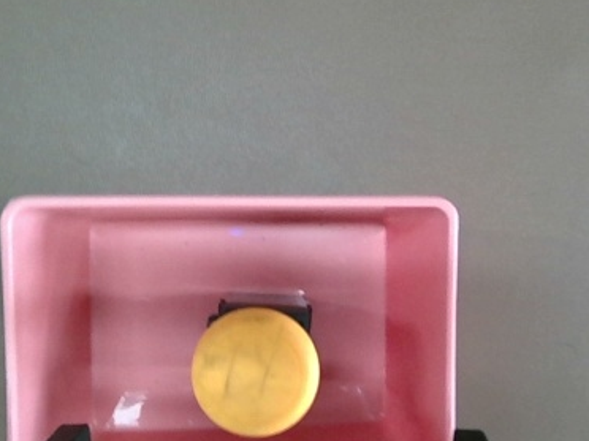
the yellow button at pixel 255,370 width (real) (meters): 0.038
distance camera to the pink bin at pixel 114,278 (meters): 0.258
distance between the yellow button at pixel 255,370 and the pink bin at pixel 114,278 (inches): 4.1
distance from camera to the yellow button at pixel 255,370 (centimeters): 18.2
